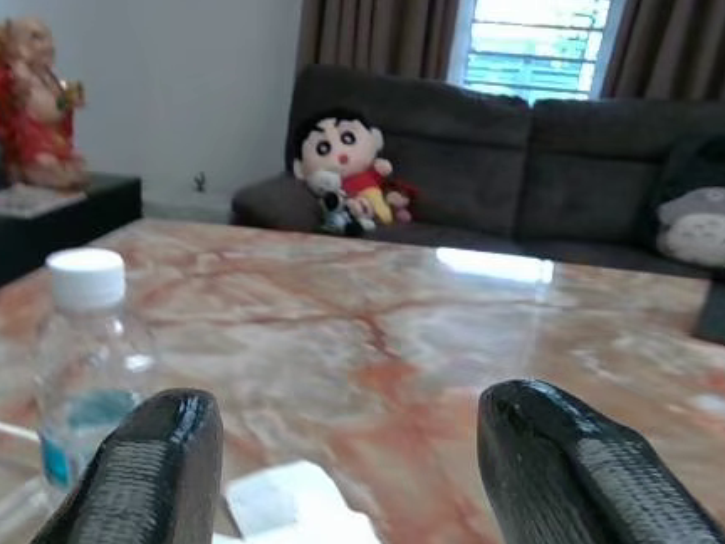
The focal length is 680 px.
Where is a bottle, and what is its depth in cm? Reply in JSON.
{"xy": [94, 351], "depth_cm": 27.2}
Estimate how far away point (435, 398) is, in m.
0.472
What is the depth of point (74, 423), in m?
0.275
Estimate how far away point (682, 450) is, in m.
0.429
